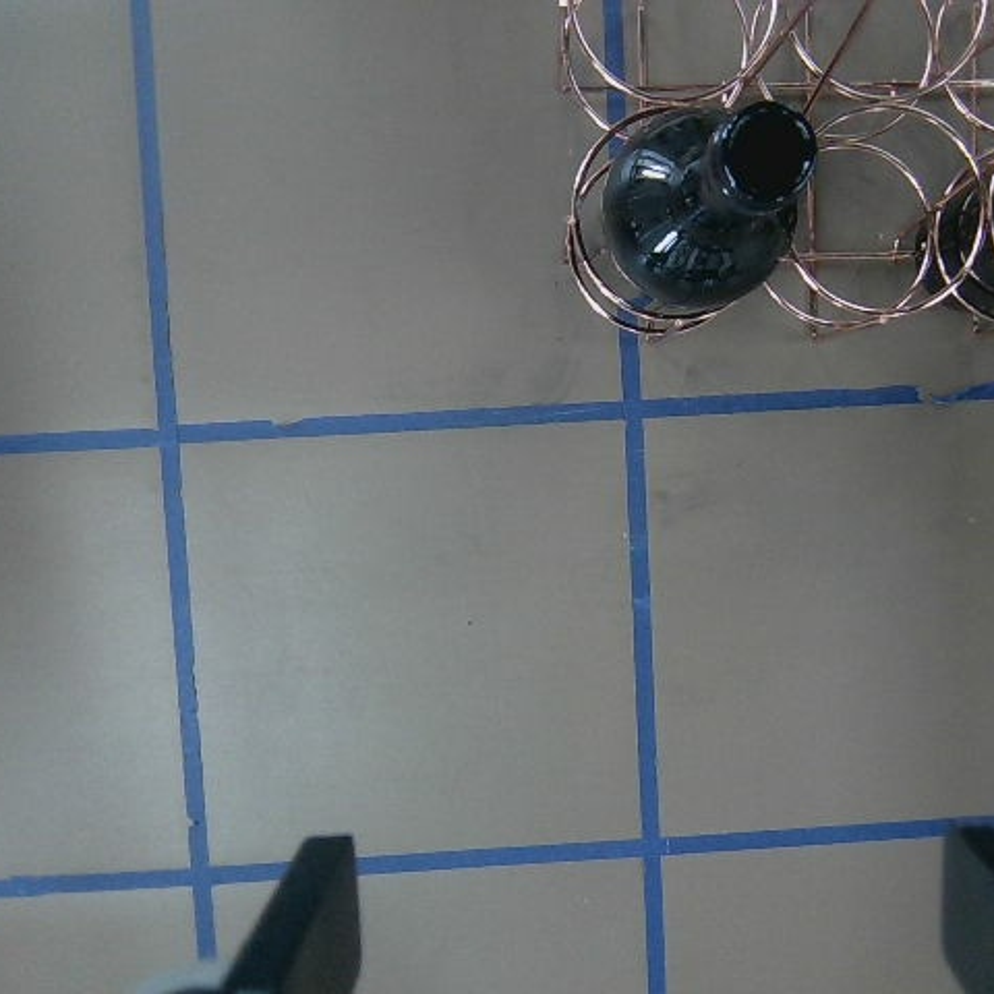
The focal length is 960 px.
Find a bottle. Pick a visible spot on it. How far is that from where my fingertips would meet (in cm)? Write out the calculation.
Where the fingertips would meet: pixel (642, 844), depth ≈ 16.0 cm
Bottle: pixel (703, 187), depth ≈ 28.7 cm
Forward = object depth − fingertip depth = 28.7 − 16.0 = 12.7 cm
Right of the fingertips ≈ 2.7 cm
Down from the fingertips ≈ -15.0 cm
Straight-line distance = √(forward² + right² + down²) = √(12.7² + 2.7² + (-15.0)²) = 19.8 cm
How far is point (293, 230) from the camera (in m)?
0.50
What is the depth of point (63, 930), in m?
0.52
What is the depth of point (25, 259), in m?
0.50
